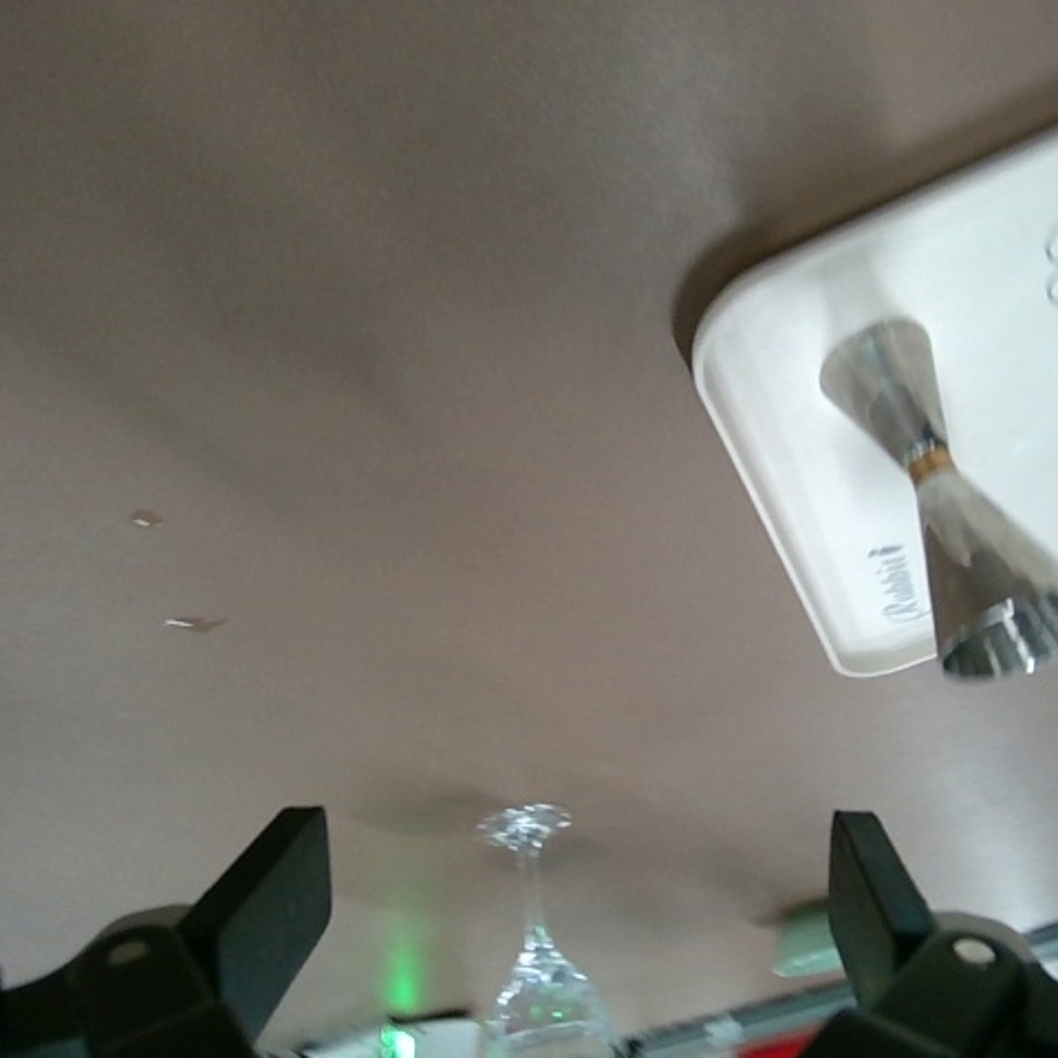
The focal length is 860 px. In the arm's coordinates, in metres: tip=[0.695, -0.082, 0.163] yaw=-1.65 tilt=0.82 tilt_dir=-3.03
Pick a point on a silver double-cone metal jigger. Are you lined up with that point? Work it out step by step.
Silver double-cone metal jigger: at (1010, 611)
Spot straight below the gripper: (489, 337)
Error right in the image ≈ 0.124 m
Error up in the image ≈ -0.024 m
Image right, in the arm's axes = (cos(yaw), sin(yaw)) = (cos(-1.65), sin(-1.65)) = (-0.079, -0.997)
Image up, in the arm's axes = (-sin(yaw), cos(yaw)) = (0.997, -0.079)
Move = error right × image right + error up × image up = 0.124 × (-0.079, -0.997) + (-0.024) × (0.997, -0.079) = (-0.034, -0.122) m
Goal = tip + move = (0.695, -0.082) + (-0.034, -0.122) = (0.661, -0.204) m
Length of the move = √((-0.034)² + (-0.122)²) = 0.127 m
Lined up (within 0.02 m)? 0.127 ≥ 0.02, so no
